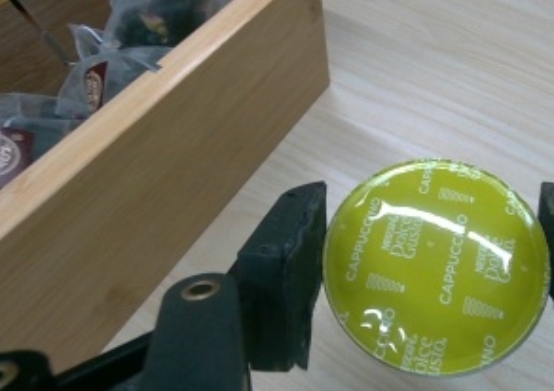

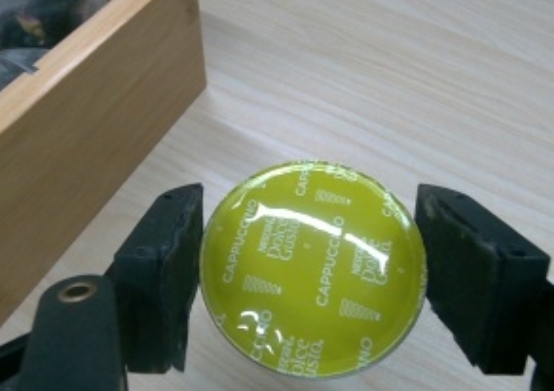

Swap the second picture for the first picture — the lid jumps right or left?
right
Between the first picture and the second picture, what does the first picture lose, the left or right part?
right
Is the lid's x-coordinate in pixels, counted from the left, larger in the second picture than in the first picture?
no
